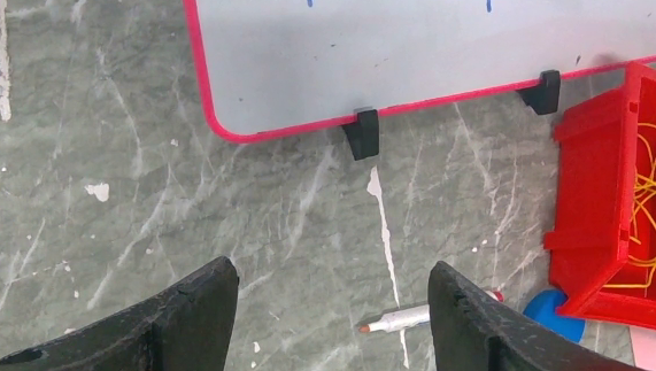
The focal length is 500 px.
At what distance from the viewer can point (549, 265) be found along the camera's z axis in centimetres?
38.2

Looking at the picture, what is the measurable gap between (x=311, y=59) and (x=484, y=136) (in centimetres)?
16.8

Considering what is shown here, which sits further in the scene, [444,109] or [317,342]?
[444,109]

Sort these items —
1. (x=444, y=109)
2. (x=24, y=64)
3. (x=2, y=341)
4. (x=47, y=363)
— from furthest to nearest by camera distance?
(x=444, y=109) → (x=24, y=64) → (x=2, y=341) → (x=47, y=363)

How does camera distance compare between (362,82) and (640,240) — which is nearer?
(362,82)

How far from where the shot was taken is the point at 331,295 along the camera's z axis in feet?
1.090

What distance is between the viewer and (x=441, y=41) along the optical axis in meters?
0.312

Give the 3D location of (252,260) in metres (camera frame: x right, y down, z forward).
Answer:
(-0.049, 0.049, 0.322)

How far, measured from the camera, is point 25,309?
0.932 ft

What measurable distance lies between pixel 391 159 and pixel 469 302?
26.1cm

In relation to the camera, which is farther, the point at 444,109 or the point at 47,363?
the point at 444,109

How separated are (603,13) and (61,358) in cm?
38.7

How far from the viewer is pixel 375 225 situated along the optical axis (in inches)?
13.75

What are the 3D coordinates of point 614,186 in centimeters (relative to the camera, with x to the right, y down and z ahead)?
(19.5, 0.1, 32.8)

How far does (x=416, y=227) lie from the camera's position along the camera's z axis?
357 millimetres

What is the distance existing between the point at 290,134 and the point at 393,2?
10.0 cm

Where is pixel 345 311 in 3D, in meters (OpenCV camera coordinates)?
(0.012, 0.086, 0.333)

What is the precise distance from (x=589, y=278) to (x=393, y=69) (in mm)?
196

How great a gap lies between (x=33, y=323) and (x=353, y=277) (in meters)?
0.193

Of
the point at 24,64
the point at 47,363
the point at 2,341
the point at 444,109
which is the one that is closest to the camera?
the point at 47,363

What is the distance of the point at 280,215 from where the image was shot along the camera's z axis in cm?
33.3

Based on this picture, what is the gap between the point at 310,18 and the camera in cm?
27.1

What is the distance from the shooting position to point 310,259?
0.333 m
